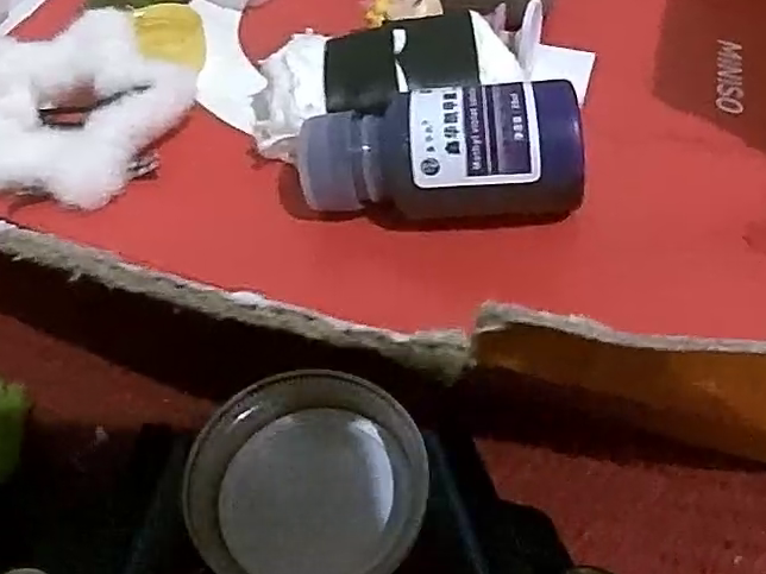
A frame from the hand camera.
- To be centred horizontally in the shot, must the white fluffy scrunchie move to the right or to the left?
- Right
- Keeping the bottle where it is, which way must the white fluffy scrunchie be moved to reach it, right or left?
- Right
- Considering the gripper fingers open to 40 millimetres, is the bottle narrow enough to fit between them?
- Yes
